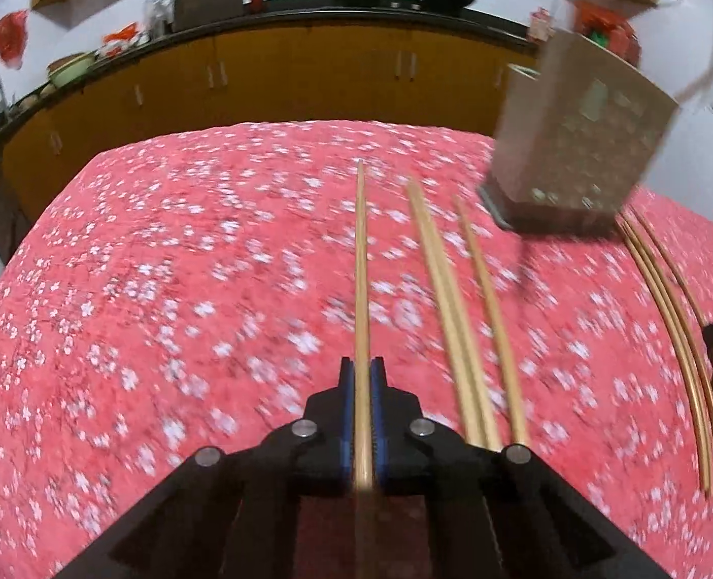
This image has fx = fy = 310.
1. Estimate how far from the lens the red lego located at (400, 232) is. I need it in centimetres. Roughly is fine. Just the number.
No red lego visible.
2. From this vantage point, how far off is the chopstick located at (361, 264)? I need it in centimetres. Roughly is fine. Just the number.
17
